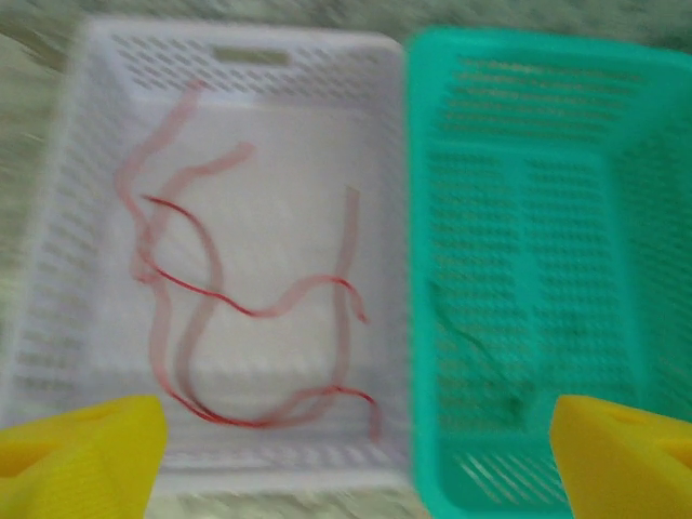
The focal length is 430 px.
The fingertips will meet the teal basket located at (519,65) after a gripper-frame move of 13.4 centimetres right, 6.7 centimetres up and 31.7 centimetres forward.
